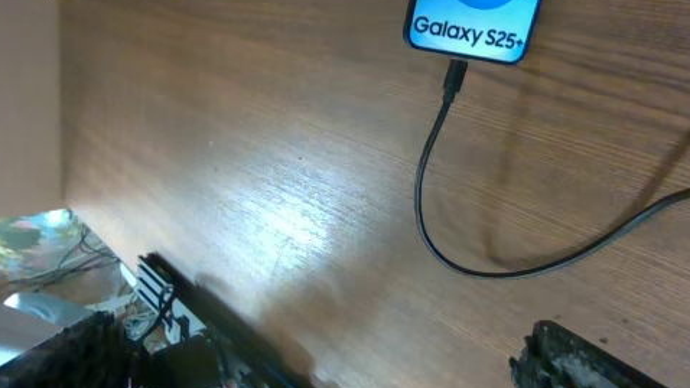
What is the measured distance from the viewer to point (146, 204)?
2.059 feet

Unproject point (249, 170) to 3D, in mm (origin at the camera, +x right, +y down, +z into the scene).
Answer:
(-97, -23, 468)

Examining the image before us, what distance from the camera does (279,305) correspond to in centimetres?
46.8

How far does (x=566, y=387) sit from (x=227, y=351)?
1.506 ft

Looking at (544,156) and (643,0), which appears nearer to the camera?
(643,0)

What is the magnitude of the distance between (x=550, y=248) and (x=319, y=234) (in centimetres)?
19.4

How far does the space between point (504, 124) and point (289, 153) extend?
7.88 inches

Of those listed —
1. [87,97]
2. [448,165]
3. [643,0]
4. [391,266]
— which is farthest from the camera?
[87,97]

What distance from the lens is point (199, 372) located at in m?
0.484

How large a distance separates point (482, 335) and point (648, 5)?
0.221m

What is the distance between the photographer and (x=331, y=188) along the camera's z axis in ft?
1.307

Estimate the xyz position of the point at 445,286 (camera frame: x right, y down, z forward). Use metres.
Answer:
(0.071, 0.066, 0.341)

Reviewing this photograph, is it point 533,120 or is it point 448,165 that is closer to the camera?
point 533,120

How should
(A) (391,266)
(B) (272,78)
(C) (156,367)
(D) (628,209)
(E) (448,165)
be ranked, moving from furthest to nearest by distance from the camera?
(C) (156,367) > (B) (272,78) > (A) (391,266) > (E) (448,165) > (D) (628,209)

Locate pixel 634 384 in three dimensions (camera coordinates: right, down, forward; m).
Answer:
(0.040, 0.026, 0.068)

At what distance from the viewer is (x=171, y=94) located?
0.545 m

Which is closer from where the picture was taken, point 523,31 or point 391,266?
point 523,31

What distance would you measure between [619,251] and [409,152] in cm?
14.5

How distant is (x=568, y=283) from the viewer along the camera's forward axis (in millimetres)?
285

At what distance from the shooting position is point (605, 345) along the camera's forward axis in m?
0.277

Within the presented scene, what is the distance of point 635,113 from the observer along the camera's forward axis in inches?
9.77

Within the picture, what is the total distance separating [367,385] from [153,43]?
455 millimetres

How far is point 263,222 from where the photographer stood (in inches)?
18.37
